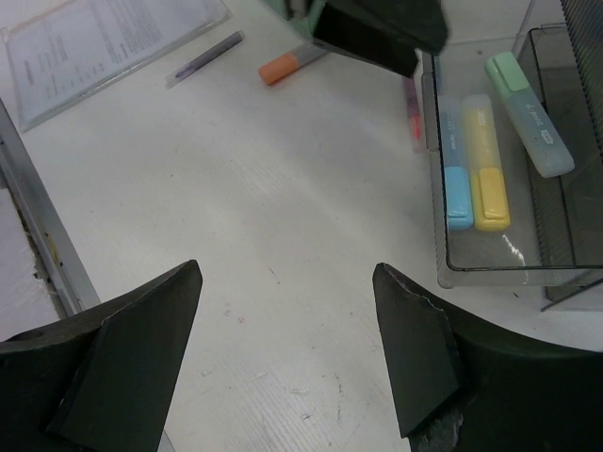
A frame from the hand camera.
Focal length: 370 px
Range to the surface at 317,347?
about 316 mm
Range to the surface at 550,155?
about 264 mm
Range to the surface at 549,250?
about 306 mm
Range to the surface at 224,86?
about 460 mm
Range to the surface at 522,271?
about 210 mm
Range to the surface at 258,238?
about 367 mm
